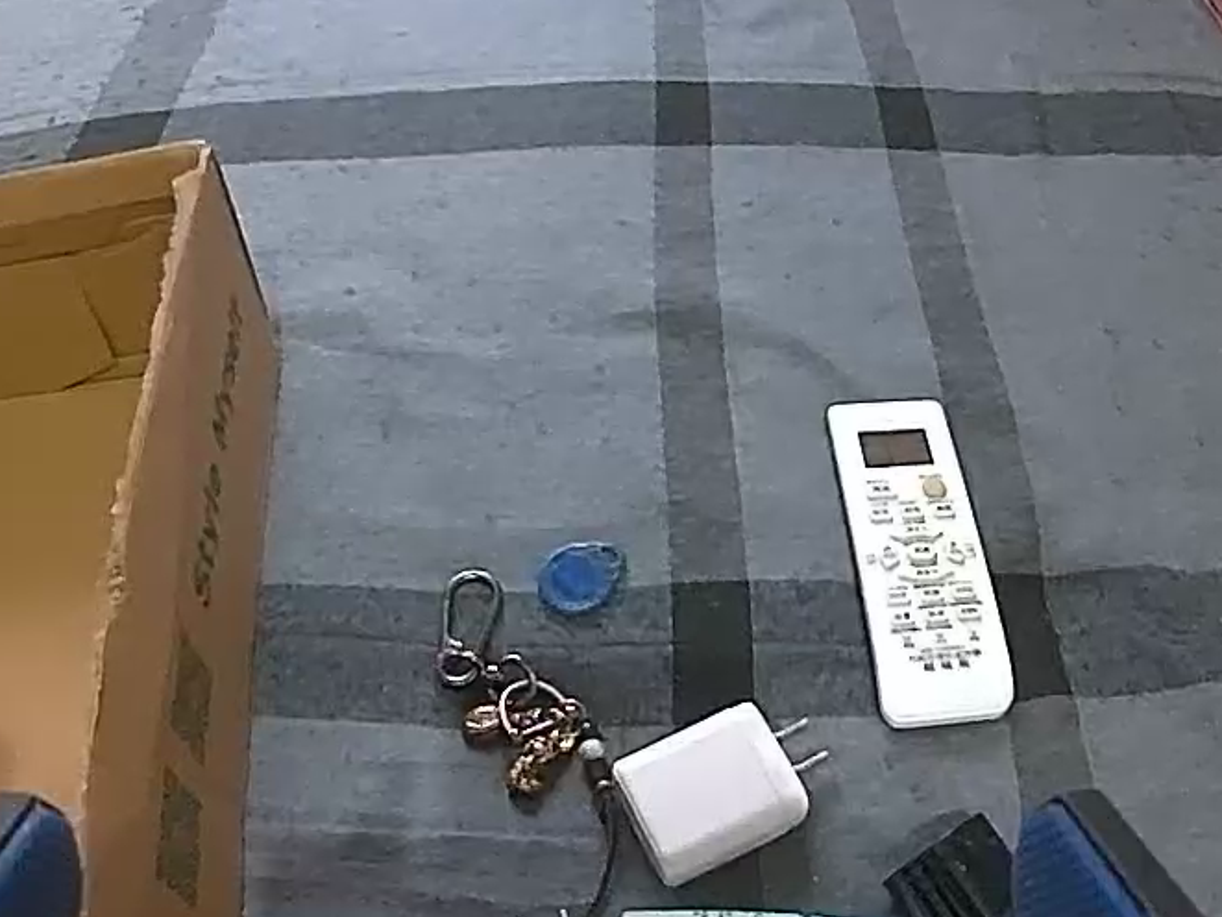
Were the wrist camera rolled upside down about its lens axis, would the white remote control show up to the left or right of the white charger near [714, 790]?
(A) left (B) right
(A) left
In the camera image, which one lacks the other on its right side: the white remote control or the white charger?
(A) the white remote control (B) the white charger
(A) the white remote control
